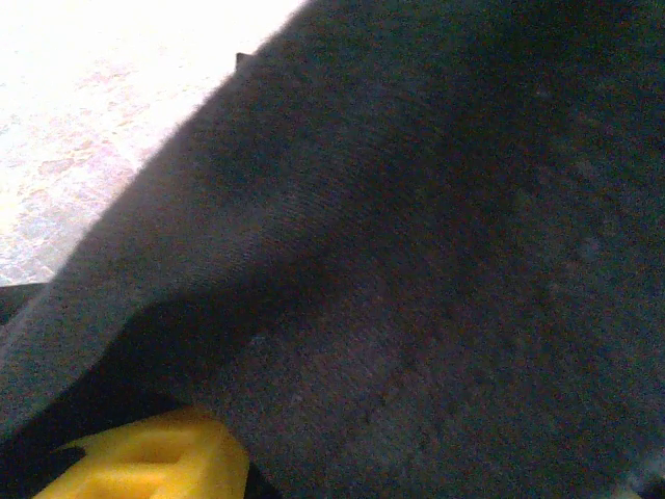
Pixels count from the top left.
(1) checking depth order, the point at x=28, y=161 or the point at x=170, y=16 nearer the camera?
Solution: point at x=28, y=161
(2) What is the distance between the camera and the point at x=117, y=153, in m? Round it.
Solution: 0.21
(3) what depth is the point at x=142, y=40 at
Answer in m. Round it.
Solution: 0.23
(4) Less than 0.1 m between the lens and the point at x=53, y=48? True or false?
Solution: false
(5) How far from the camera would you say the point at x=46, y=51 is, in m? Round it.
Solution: 0.21
